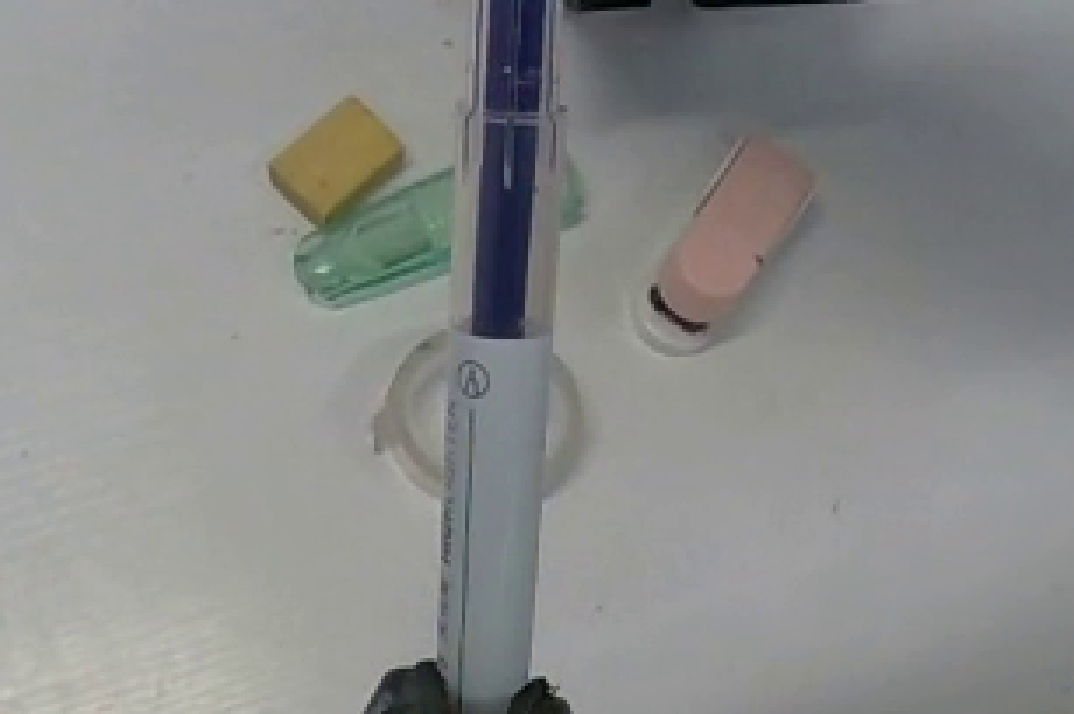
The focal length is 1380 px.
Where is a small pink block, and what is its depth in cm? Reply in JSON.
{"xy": [760, 190], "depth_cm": 38.0}
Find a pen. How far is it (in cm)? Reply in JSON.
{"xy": [512, 120], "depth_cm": 11.9}
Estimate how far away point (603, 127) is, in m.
0.410
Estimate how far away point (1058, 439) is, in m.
0.420
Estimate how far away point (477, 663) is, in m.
0.137
